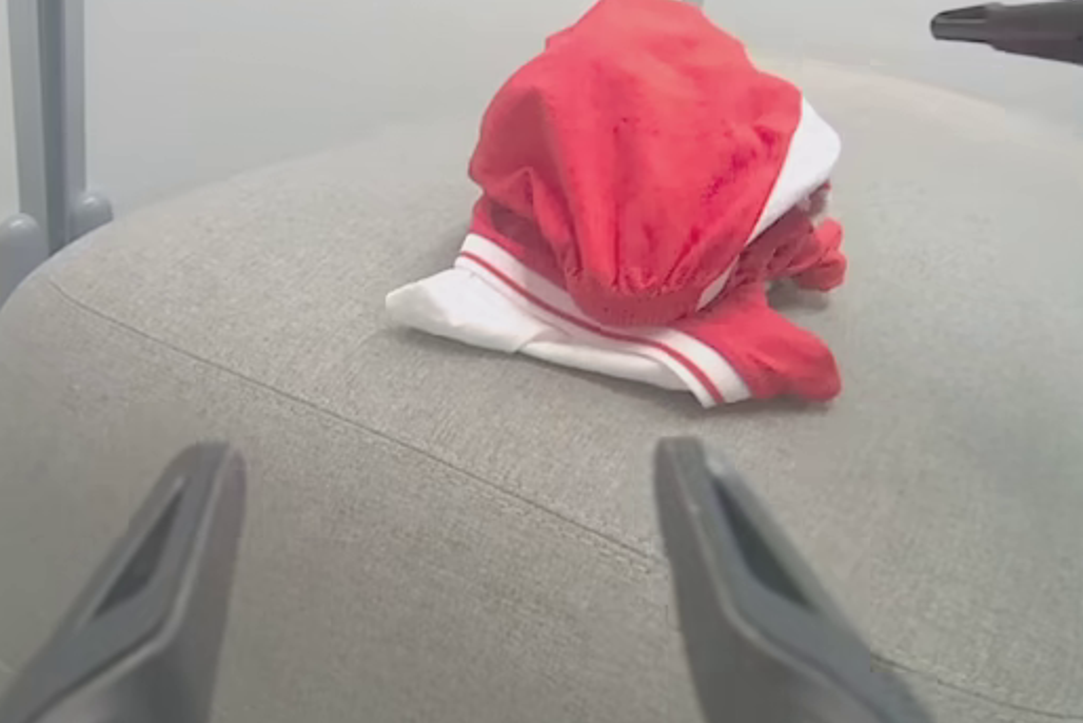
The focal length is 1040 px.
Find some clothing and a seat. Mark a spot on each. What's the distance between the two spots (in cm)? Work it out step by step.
Clothing: at (635, 165), depth ≈ 40.3 cm
Seat: at (468, 650), depth ≈ 37.4 cm
Offset in the image plane ≈ 19.1 cm
Depth offset = 40.3 - 37.4 = 2.9 cm
Straight-line distance = sqrt(offset in the image plane^2 + depth offset^2) = sqrt(19.1^2 + 2.9^2) = 19.3 cm
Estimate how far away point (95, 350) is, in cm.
45.7
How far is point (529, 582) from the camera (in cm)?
36.5
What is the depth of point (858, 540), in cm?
35.4
